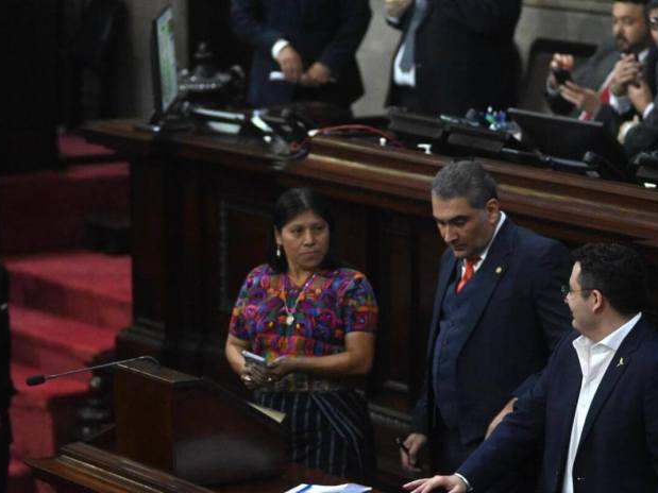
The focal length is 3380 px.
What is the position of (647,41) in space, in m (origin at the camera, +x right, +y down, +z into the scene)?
(1.23, -0.79, 13.03)

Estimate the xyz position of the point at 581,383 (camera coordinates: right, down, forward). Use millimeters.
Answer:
(613, 331, 8193)

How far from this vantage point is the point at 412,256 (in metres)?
11.5

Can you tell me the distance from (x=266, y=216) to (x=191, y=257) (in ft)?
3.23

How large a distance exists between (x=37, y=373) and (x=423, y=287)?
3876 mm

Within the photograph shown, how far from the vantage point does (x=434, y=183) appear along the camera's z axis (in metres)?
9.23

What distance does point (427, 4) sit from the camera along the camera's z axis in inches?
550

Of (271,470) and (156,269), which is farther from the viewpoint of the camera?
(156,269)

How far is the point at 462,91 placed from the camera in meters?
13.9

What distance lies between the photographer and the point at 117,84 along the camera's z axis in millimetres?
20615

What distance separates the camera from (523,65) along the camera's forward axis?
16449 mm

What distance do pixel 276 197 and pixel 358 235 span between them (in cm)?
98

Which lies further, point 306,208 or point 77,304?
point 77,304

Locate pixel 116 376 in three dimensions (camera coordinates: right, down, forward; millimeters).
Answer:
(-540, 331, 8596)

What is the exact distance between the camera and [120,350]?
47.1 ft

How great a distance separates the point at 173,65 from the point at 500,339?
500 cm

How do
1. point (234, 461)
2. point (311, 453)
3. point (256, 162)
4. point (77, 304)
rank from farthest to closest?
point (77, 304) → point (256, 162) → point (311, 453) → point (234, 461)

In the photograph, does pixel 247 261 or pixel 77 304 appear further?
pixel 77 304

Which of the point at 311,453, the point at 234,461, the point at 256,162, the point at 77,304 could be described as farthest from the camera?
the point at 77,304

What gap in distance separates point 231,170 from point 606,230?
12.2ft

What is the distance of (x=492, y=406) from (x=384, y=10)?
333 inches

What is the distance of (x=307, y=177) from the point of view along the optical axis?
1196 cm

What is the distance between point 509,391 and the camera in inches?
367
